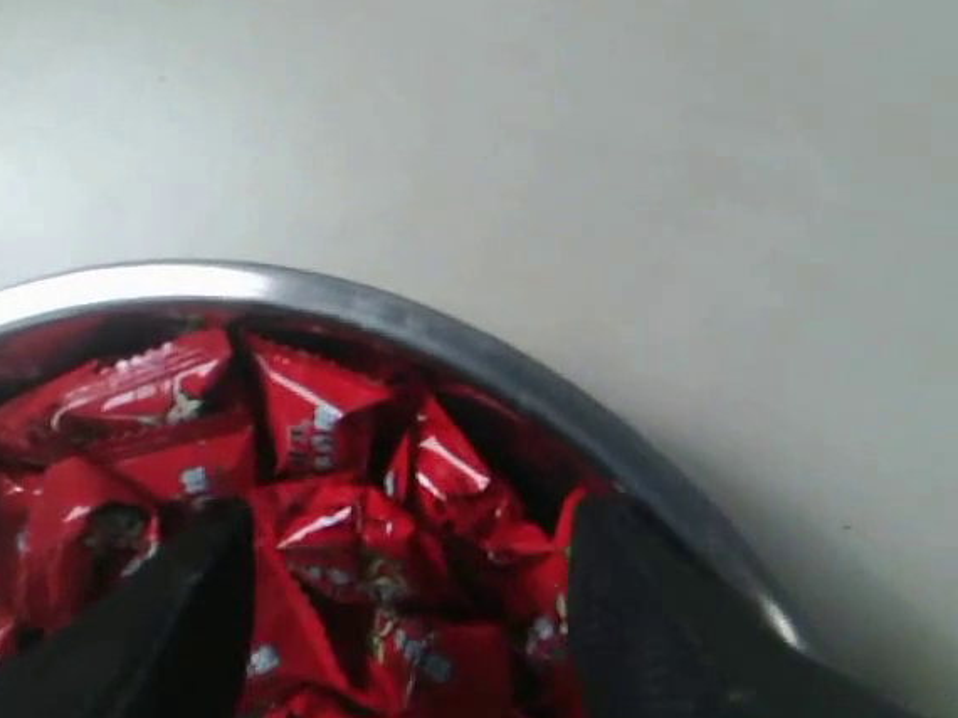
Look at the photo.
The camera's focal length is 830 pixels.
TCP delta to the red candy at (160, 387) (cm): left 4.4, up 1.3, forward 3.2
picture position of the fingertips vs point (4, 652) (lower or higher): higher
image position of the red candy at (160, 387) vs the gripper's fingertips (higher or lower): higher
